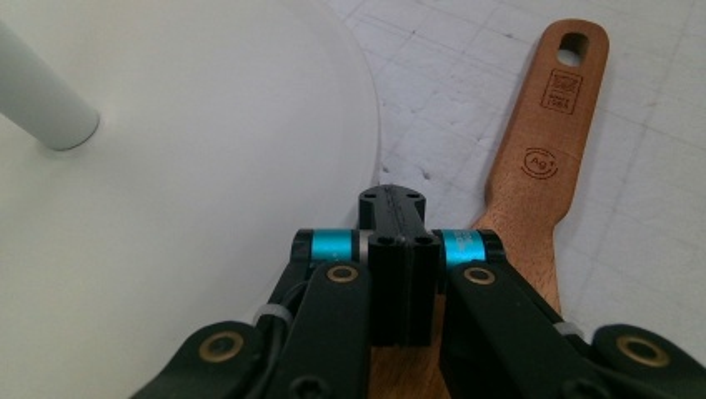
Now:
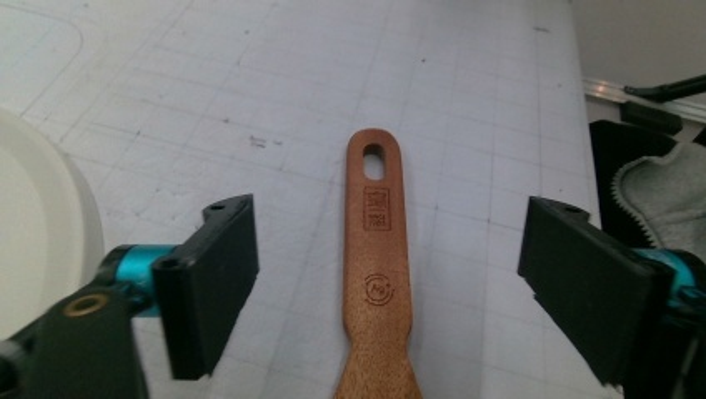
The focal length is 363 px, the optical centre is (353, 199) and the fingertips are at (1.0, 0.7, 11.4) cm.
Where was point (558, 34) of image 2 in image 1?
out of view
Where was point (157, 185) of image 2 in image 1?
[434, 87]
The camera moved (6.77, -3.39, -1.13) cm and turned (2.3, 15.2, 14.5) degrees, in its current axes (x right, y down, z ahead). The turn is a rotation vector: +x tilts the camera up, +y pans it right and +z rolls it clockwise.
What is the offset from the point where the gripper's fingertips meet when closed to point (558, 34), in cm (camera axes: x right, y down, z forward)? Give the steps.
Match in image 1: out of view, so can't triangulate
Depth ≈ 23.3 cm
Right of the camera ≈ 13.3 cm
Down from the camera ≈ -10.8 cm
Offset = (right, down, depth) - fingertips = (13.3, -10.8, 23.3) - (1.0, 0.7, 11.4) = (12.3, -11.5, 11.9) cm
Between the fingers? no
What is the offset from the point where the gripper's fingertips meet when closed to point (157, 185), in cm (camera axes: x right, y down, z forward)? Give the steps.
Match in image 1: (434, 87)
Lens distortion: small
With the camera's turn undone = (434, 87) rotated by (-2.3, -15.2, -14.5) degrees = (309, 100)
Disparity in x = 309 - 157 = 152 px
Pixels from centre = 309 - 353 = -44 px
Depth = (focal length * move right - pixels from centre * move ahead) / disparity = (363 * 6.77 - (-44) * (-1.13)) / 152 = (2457.51 - 49.72) / 152 = 2407.79 / 152 = 15.8 cm
Right of the camera = (x - centre x) * depth / focal length = (157 - 353) * 15.8 / 363 = -8.5 cm
Down from the camera = (y - centre y) * depth / focal length = (185 - 199) * 15.8 / 363 = -0.6 cm
Offset = (right, down, depth) - fingertips = (-8.5, -0.6, 15.8) - (1.0, 0.7, 11.4) = (-9.5, -1.3, 4.4) cm
Between the fingers? no
